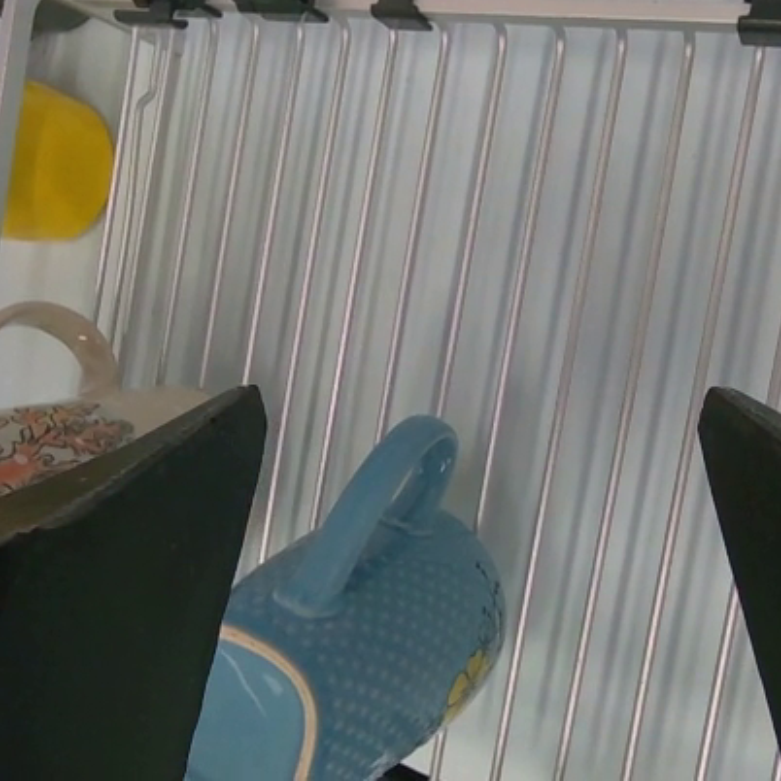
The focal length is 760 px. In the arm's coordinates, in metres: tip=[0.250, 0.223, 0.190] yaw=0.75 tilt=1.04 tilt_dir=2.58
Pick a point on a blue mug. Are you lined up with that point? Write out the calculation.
Blue mug: pixel (364, 636)
Spot straight below the gripper: (654, 398)
Offset right in the picture ≈ -0.059 m
Offset up in the picture ≈ -0.065 m
Picture right, in the arm's axes = (cos(yaw), sin(yaw)) = (cos(0.75), sin(0.75)) = (0.732, 0.682)
Picture up, in the arm's axes = (-sin(yaw), cos(yaw)) = (-0.682, 0.732)
Move = offset right · picture right + offset up · picture up = -0.059 · (0.732, 0.682) + (-0.065) · (-0.682, 0.732) = (0.001, -0.088) m
New position = tip + move = (0.250, 0.223) + (0.001, -0.088) = (0.251, 0.135) m
Length of the move = √(0.001² + (-0.088)²) = 0.088 m
Lined up (within 0.02 m)? 0.088 ≥ 0.02, so no
